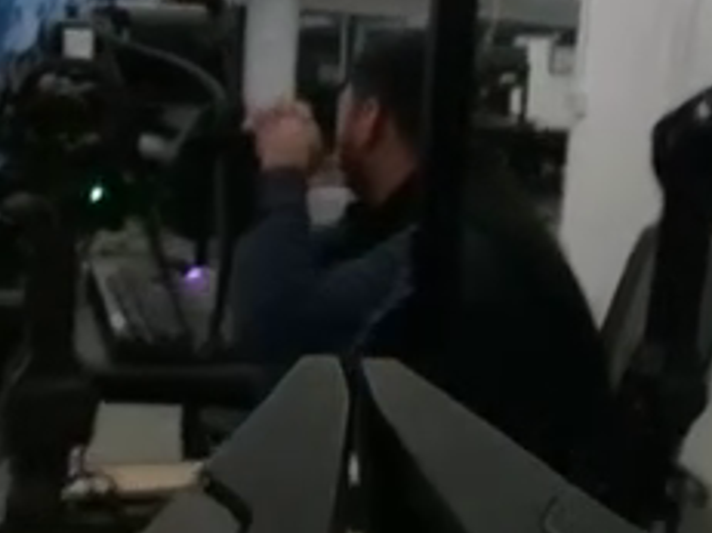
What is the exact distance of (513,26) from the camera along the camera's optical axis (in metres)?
5.077

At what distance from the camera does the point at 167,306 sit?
134.3 centimetres

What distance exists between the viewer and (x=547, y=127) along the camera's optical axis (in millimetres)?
4974

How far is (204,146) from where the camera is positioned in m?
0.575

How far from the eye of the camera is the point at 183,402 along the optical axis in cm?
120.2

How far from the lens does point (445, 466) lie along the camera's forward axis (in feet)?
0.260

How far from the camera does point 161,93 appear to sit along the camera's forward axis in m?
0.600

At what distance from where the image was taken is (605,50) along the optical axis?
12.730 feet

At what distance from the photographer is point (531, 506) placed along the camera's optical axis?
73 millimetres

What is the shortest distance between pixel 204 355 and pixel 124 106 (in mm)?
657

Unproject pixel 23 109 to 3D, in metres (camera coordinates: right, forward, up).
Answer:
(-0.194, 0.563, 0.091)

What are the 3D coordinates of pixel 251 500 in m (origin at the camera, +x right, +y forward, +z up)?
(-0.008, 0.072, -0.017)

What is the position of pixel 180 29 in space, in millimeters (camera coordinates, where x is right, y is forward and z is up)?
(-113, 628, 152)
